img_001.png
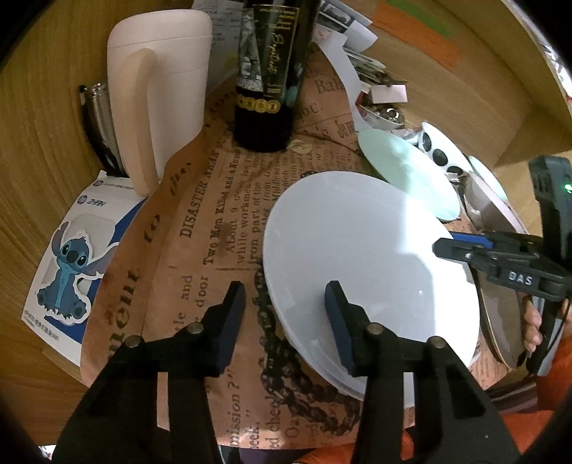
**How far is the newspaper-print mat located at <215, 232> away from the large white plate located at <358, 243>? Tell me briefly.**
~0.109m

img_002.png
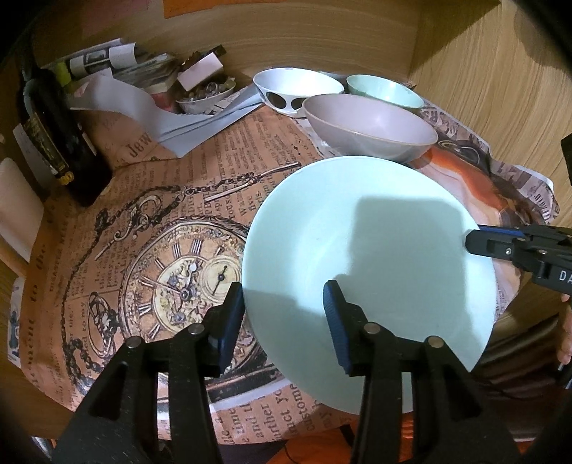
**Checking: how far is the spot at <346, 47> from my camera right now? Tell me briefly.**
0.320m or so.

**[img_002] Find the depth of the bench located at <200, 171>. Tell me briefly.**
Around 0.228m.

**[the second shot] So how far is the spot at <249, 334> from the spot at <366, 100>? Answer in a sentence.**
I get 0.308m.

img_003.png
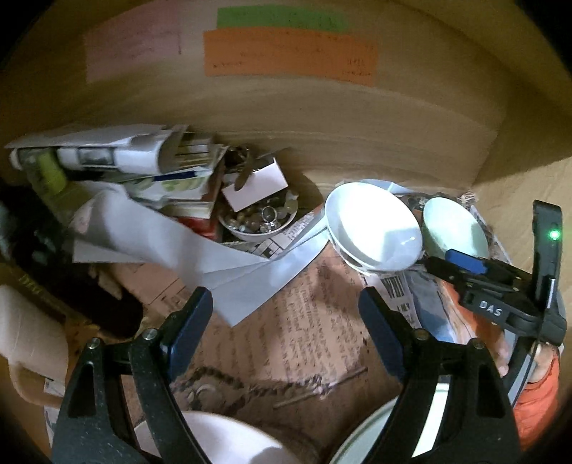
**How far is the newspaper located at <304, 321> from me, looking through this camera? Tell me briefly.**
Somewhere near 0.226m.

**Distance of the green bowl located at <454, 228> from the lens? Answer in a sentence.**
The camera is 0.312m from the green bowl located at <454, 228>.

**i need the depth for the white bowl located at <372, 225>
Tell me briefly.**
0.311m from the camera.

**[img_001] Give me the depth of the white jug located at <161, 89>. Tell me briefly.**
0.103m from the camera.

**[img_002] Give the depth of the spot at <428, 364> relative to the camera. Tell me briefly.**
0.052m, roughly.

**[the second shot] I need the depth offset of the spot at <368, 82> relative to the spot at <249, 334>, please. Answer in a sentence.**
The spot at <368, 82> sits 0.209m further back.

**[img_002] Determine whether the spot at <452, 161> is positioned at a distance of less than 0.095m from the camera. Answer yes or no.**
No

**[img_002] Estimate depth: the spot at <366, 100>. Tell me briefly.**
Depth: 0.252m.

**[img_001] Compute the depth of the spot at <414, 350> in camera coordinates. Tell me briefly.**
Somewhere near 0.063m.

